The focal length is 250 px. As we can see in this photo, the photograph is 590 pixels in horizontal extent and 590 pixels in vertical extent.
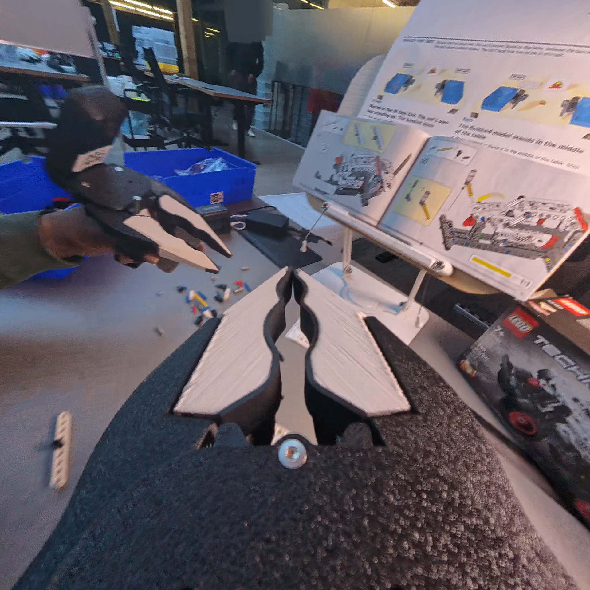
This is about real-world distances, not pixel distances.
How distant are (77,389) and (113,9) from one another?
23.355 ft

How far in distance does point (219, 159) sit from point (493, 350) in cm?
80.4

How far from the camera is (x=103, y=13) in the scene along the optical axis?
13.952 ft

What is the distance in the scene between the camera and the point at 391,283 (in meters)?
1.771

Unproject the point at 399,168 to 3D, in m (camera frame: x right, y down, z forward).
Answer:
(0.139, -0.168, 0.328)

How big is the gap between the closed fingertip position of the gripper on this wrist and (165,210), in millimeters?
214

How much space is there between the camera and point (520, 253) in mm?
264

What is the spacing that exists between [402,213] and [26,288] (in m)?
0.578

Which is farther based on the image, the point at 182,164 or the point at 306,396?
the point at 182,164

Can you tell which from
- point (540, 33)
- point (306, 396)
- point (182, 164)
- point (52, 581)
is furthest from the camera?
point (182, 164)

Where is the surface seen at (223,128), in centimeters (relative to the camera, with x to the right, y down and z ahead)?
(-117.8, -276.0, 409.9)

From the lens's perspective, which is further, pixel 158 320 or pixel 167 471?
pixel 158 320

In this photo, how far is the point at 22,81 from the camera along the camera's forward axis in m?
1.924

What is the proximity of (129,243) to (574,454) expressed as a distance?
0.529 metres

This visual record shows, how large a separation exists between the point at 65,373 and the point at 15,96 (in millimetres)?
3154

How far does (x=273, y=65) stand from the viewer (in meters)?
4.700

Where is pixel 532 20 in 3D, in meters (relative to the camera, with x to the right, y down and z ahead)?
(0.256, -0.296, 0.266)

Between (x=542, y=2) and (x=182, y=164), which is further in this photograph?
(x=182, y=164)

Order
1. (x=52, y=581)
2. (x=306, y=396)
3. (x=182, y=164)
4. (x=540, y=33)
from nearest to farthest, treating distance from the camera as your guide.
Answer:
(x=52, y=581), (x=306, y=396), (x=540, y=33), (x=182, y=164)

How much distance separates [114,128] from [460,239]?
37.4 cm

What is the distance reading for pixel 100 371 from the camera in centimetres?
31.1

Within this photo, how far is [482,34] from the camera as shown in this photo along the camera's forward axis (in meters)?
0.289

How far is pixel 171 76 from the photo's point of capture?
146.24 inches

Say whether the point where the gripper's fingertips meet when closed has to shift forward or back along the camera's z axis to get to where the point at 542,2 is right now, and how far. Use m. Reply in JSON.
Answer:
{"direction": "forward", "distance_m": 0.112}

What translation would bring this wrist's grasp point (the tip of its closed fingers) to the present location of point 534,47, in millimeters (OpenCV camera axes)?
(253, -247, 109)

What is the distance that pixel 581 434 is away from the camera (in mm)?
256

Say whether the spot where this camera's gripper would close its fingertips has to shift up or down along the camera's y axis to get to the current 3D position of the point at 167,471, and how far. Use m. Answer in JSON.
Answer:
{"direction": "down", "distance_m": 0.049}
